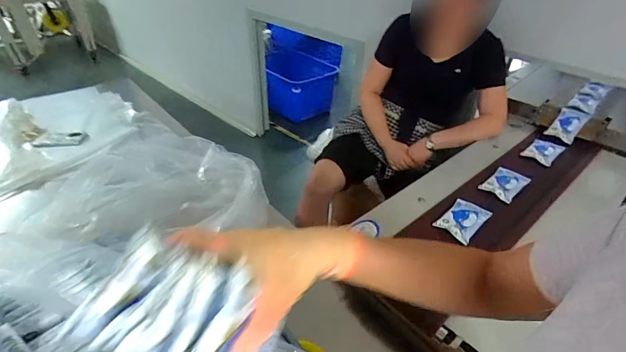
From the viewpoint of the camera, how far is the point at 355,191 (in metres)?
1.45

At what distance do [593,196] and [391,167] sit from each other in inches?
31.24

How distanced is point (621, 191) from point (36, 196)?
2038 millimetres

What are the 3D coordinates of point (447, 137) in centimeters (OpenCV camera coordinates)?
(45.0, -12.9, 120.0)

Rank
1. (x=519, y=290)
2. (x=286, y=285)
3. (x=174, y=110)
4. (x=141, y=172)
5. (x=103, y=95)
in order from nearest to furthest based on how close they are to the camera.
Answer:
(x=286, y=285) → (x=519, y=290) → (x=141, y=172) → (x=103, y=95) → (x=174, y=110)

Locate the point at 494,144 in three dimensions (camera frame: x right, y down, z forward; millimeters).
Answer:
(567, -99, 1115)

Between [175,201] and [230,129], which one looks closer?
[175,201]

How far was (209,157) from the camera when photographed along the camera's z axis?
1036mm

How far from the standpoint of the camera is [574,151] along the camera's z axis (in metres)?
1.04

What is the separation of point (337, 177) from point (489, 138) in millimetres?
545

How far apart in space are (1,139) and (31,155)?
11.5 centimetres

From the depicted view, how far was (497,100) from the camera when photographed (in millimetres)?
1367

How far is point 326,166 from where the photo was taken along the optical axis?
1372mm

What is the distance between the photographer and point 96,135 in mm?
1286

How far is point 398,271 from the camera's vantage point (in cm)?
34.8

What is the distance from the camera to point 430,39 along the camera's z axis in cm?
112.0

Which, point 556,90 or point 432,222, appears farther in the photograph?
point 556,90

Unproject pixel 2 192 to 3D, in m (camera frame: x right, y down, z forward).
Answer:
(-0.926, 0.051, 1.066)

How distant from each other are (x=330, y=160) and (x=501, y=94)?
701 millimetres

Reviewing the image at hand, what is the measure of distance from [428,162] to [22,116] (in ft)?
4.93

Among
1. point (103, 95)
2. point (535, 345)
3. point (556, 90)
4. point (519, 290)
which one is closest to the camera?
point (535, 345)

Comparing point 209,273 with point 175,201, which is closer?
point 209,273

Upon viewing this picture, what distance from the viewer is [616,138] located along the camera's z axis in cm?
105.4
